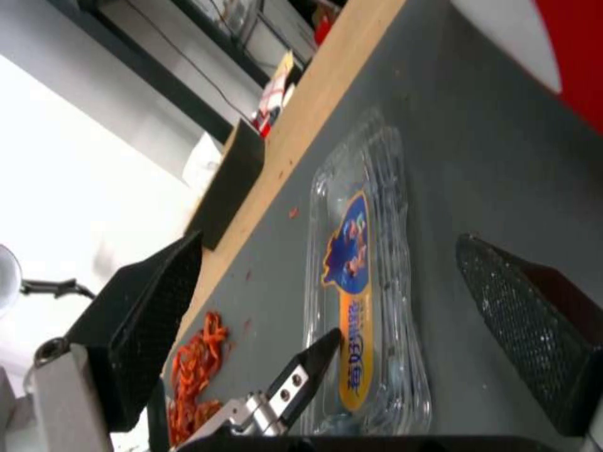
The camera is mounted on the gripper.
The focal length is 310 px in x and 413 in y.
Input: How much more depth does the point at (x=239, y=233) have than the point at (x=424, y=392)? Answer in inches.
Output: 17.2 in
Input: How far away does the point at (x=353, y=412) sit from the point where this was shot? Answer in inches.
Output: 8.6 in
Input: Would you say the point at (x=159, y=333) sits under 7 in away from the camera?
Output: Yes
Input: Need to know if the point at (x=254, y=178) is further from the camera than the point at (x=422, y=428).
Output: Yes
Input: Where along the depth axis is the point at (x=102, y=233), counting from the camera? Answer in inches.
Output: 32.6 in
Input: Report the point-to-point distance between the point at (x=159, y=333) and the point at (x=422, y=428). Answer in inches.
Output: 6.4 in
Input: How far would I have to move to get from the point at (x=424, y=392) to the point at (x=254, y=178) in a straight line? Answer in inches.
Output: 20.7 in
